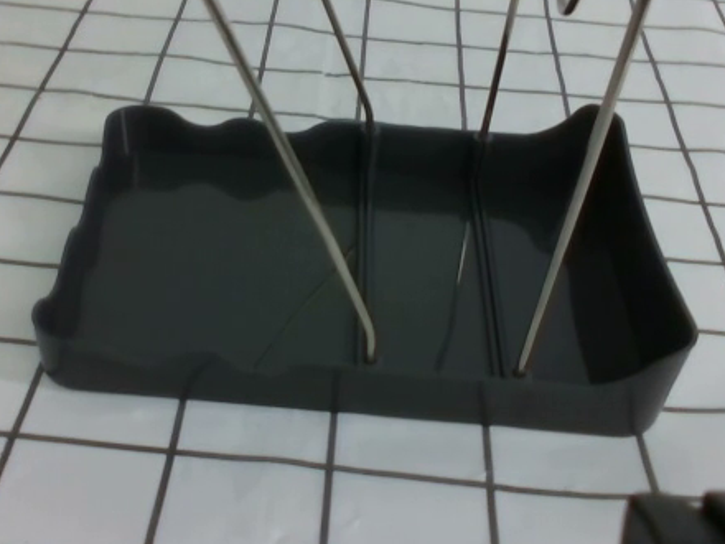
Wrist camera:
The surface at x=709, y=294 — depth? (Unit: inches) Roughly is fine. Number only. 15
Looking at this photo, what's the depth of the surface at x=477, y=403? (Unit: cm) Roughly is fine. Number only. 31
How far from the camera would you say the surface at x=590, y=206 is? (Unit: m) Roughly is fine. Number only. 0.40
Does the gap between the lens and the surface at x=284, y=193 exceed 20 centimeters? Yes
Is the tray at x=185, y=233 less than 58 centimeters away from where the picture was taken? Yes
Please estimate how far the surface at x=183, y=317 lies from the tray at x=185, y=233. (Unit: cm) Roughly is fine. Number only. 5
